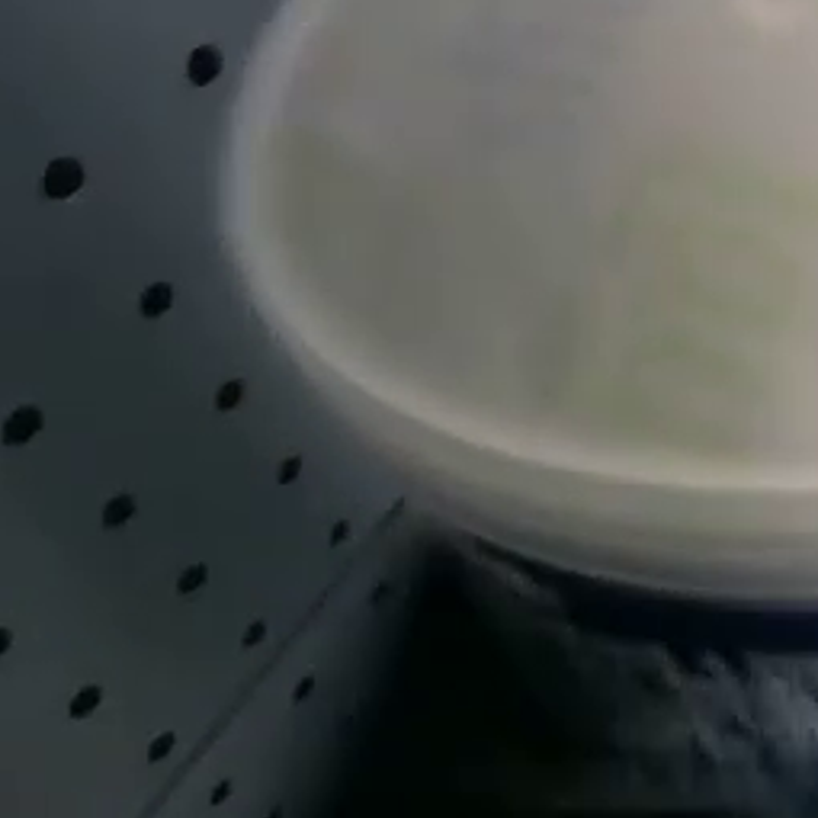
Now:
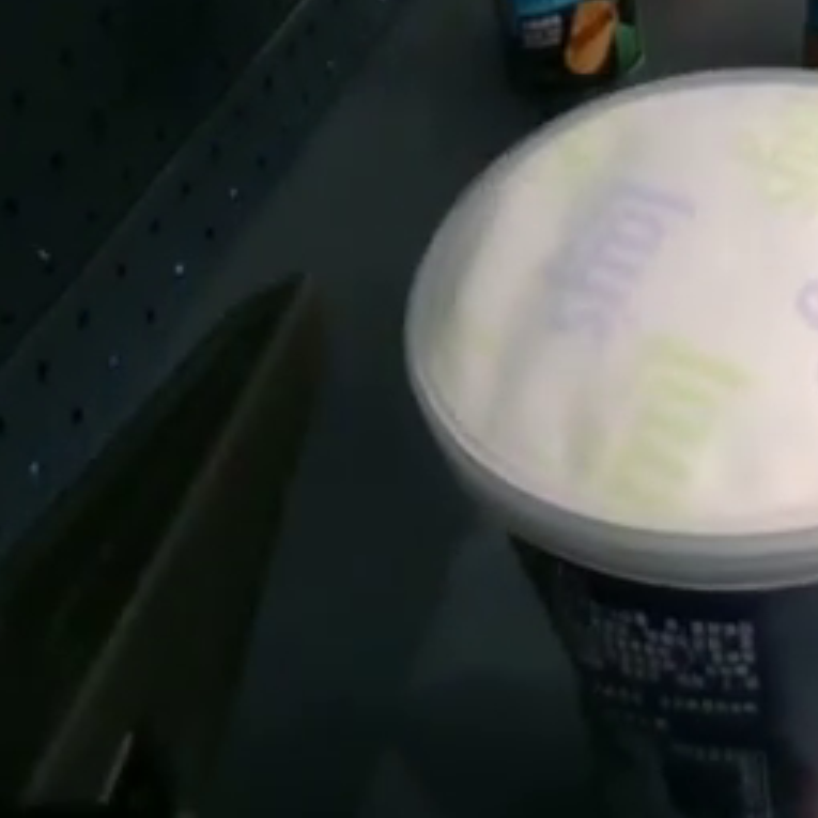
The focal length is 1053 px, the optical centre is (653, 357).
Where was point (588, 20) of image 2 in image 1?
out of view
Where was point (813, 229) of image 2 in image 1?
moved
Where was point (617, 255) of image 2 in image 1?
moved
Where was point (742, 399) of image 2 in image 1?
moved
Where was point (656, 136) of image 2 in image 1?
moved
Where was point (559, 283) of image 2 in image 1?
moved
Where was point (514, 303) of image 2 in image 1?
moved
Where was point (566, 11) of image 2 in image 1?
out of view
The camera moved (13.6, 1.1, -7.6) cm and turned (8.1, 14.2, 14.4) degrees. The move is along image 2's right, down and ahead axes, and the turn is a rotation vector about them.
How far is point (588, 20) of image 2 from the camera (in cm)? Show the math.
Match in image 1: out of view, so can't triangulate
Depth ≈ 47.0 cm
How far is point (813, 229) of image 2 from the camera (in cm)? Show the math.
Match in image 1: it moved, so can't triangulate
Depth ≈ 10.9 cm
